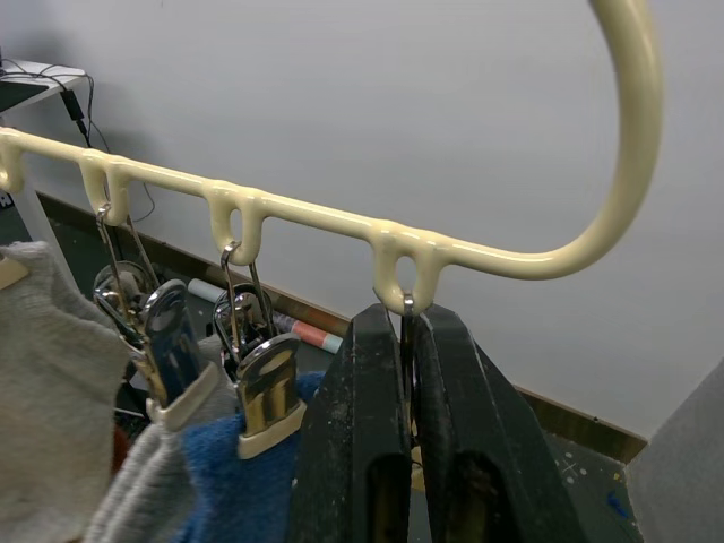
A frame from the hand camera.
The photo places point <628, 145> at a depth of 7.1 cm.
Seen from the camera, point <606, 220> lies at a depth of 7.6 cm.
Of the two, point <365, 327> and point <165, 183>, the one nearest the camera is point <365, 327>.
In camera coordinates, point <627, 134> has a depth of 7.1 cm.
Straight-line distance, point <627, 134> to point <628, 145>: 0.2 cm.
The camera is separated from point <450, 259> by 9.0 cm.
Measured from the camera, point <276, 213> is 10.4 cm away.
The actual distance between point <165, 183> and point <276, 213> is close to 3.8 cm.
